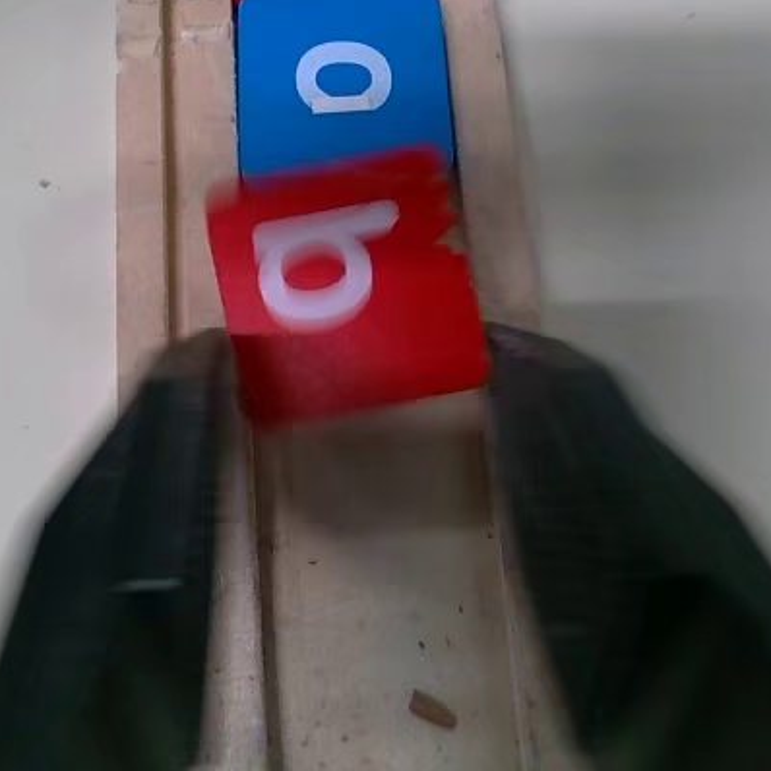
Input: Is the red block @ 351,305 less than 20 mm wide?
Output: no
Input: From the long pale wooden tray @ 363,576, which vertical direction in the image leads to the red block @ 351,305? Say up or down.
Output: up
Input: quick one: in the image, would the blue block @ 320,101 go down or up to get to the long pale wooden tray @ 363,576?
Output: down
